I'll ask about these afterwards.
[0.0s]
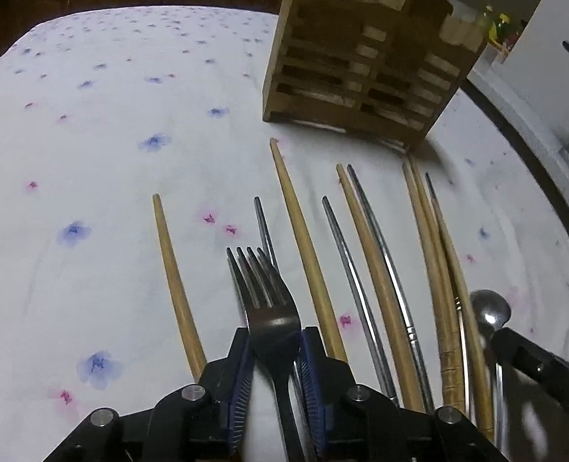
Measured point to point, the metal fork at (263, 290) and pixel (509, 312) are 0.169 meters apart.
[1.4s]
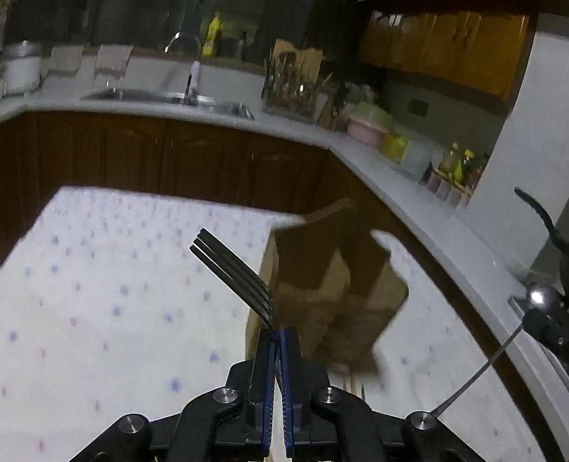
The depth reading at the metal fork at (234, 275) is 0.114 meters.
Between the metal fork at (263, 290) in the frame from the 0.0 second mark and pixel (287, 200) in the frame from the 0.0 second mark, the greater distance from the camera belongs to pixel (287, 200) in the frame from the 0.0 second mark.
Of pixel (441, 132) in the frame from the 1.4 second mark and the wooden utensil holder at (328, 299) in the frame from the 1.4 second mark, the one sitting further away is pixel (441, 132) in the frame from the 1.4 second mark.
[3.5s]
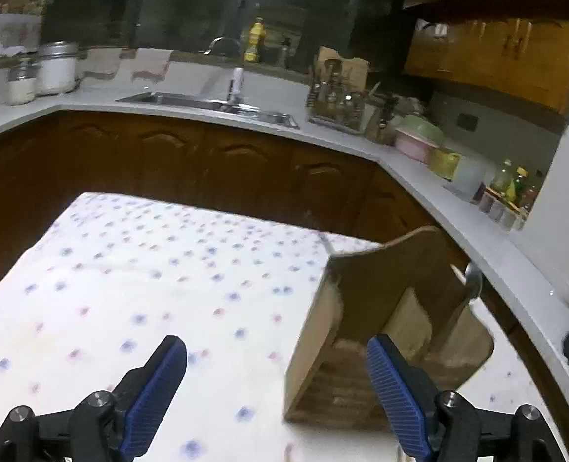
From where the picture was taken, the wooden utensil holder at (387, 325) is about 0.245 meters away.
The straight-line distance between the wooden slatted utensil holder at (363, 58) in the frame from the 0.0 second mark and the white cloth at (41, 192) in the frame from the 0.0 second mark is 0.224 meters.
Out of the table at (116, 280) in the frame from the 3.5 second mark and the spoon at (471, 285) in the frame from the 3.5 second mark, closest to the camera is the spoon.
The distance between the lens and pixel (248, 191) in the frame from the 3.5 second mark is 1.275 meters.
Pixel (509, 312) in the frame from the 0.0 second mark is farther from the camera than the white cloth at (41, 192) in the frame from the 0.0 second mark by 0.024 meters.
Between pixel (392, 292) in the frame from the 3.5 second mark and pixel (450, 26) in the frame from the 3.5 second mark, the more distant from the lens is pixel (450, 26) in the frame from the 3.5 second mark.
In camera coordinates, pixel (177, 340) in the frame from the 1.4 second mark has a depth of 0.313 meters.
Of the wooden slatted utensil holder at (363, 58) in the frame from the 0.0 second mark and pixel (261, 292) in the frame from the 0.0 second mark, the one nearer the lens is pixel (261, 292) in the frame from the 0.0 second mark.
